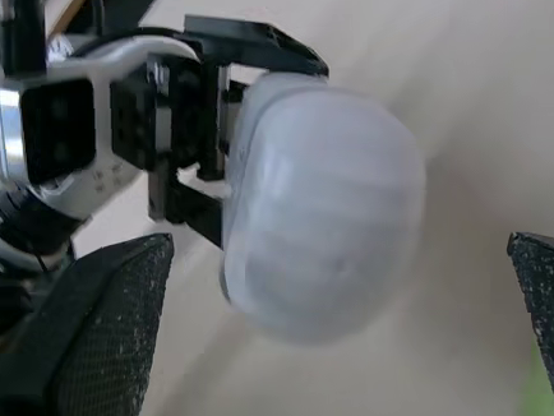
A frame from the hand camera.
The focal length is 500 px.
<question>Is pixel (27,44) in excess of 10 cm from the lens? Return JSON.</question>
<answer>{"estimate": true}</answer>
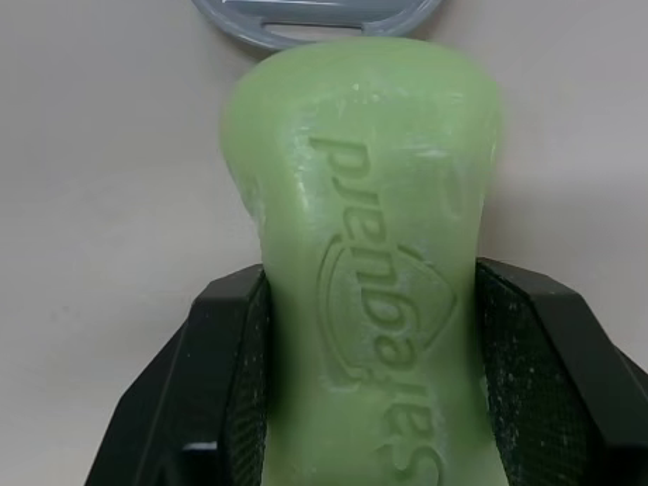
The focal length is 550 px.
<question>Is pixel (470,195) in excess of 6 cm from the lens? Return JSON.</question>
<answer>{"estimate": true}</answer>
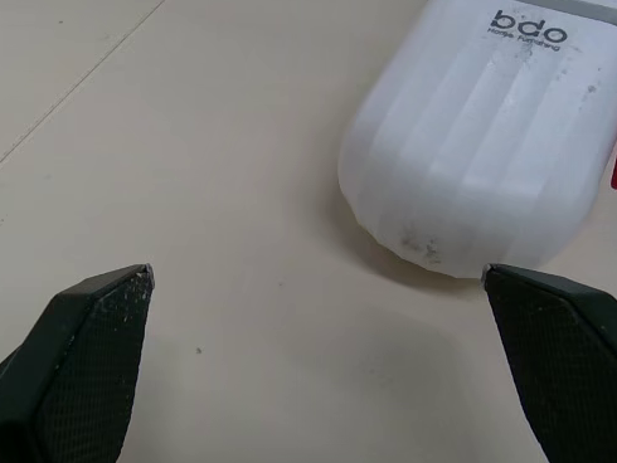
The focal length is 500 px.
<question>Is pixel (281,293) in excess of 7 cm from the lens? Return JSON.</question>
<answer>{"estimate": true}</answer>
